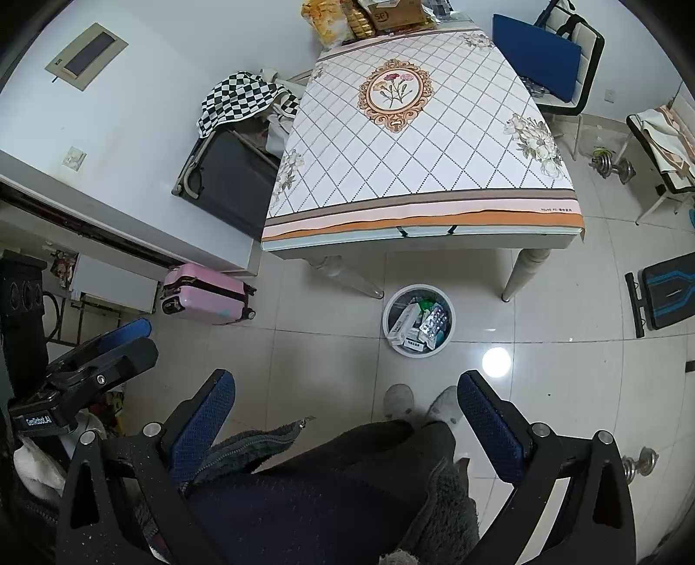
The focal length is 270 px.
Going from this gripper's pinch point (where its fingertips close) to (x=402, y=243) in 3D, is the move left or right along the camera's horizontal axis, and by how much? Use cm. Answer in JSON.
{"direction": "right", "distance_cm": 10.7}

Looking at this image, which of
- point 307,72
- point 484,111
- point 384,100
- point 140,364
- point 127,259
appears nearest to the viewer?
point 140,364

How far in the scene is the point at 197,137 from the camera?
3.384ft

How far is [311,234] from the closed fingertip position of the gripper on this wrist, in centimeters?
44.2

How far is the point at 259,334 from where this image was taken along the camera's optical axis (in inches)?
55.76

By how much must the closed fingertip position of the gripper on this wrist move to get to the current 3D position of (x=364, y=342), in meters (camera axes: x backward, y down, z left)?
(-1.034, 0.172, -0.083)

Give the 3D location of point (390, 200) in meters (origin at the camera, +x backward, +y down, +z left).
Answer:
(-0.476, -0.178, -0.085)

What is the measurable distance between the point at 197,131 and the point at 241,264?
2.642ft

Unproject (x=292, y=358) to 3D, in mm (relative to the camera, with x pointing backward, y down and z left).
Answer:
(-1292, 316, 261)

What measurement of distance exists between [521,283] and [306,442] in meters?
1.143

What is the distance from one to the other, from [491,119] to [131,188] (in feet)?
4.182

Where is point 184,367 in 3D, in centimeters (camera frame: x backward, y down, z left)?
(-164.8, 53.0, 117.1)

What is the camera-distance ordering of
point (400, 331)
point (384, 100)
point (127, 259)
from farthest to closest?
point (127, 259)
point (400, 331)
point (384, 100)

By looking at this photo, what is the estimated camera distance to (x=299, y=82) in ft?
3.597

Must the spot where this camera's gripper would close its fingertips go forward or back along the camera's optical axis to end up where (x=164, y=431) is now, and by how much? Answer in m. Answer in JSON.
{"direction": "back", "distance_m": 0.064}

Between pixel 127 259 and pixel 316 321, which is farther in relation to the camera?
pixel 127 259

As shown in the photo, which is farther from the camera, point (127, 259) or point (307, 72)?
point (127, 259)

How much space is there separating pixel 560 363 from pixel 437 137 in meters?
0.964

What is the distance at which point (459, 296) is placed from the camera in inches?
41.02

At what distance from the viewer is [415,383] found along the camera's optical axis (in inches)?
40.65

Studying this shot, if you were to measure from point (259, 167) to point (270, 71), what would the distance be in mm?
561

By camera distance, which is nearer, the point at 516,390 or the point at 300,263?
the point at 516,390

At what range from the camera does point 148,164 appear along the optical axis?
2.754 feet

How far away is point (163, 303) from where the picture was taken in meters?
1.132

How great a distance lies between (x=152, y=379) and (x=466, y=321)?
2.438 metres

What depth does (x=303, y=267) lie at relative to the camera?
4.587ft

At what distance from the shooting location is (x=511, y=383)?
86.8cm
